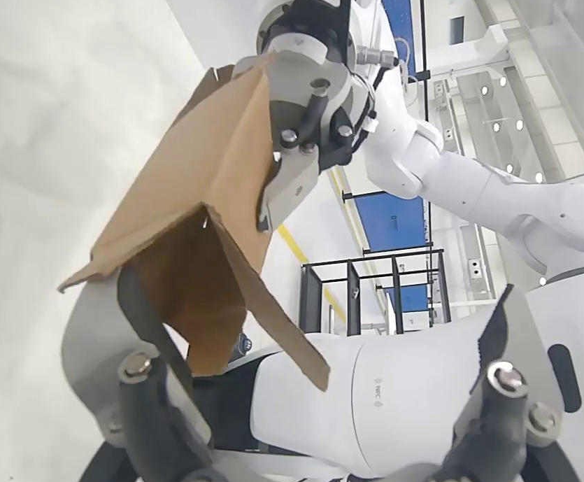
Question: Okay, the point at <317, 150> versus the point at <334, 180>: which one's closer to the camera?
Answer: the point at <317, 150>

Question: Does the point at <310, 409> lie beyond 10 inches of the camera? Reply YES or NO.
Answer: YES

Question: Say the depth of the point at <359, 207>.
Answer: ~178.2 inches

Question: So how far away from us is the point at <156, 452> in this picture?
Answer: ~2.5 inches

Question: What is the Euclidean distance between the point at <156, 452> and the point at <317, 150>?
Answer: ~6.2 inches

